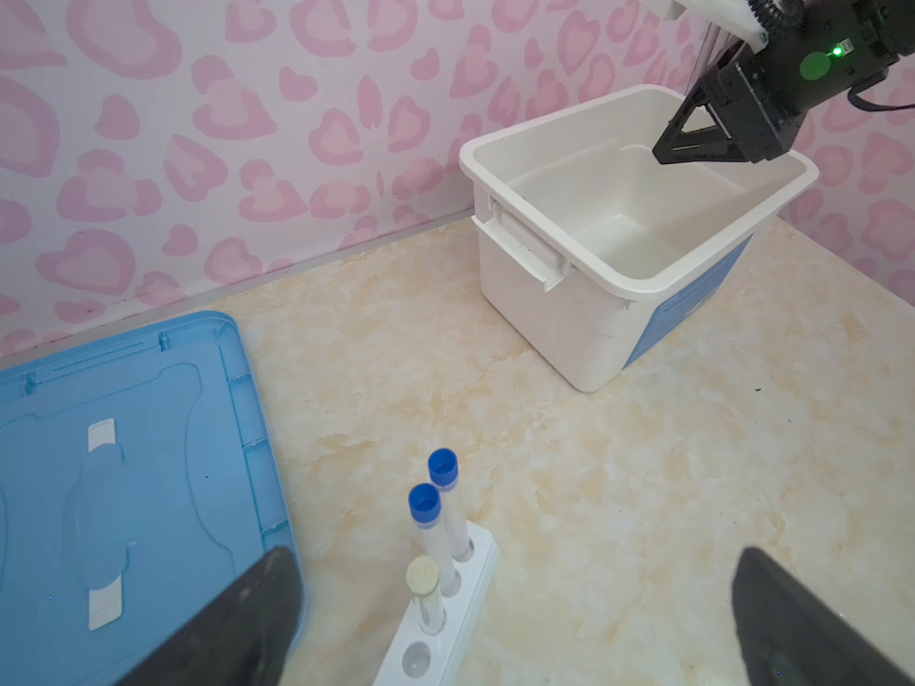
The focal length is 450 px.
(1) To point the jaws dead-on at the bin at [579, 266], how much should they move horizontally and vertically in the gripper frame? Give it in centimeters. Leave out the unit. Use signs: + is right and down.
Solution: +5.7, +3.3
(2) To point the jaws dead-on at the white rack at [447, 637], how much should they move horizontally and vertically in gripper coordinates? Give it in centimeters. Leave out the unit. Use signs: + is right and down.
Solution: -3.7, +20.7
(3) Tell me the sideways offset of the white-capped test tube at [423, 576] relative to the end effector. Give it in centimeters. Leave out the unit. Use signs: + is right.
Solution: -3.8
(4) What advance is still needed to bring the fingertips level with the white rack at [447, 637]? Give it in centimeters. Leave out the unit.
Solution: 10.7
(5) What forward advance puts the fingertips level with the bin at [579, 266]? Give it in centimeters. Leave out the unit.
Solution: 26.0
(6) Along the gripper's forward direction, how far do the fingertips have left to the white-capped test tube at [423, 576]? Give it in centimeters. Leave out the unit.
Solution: 7.1
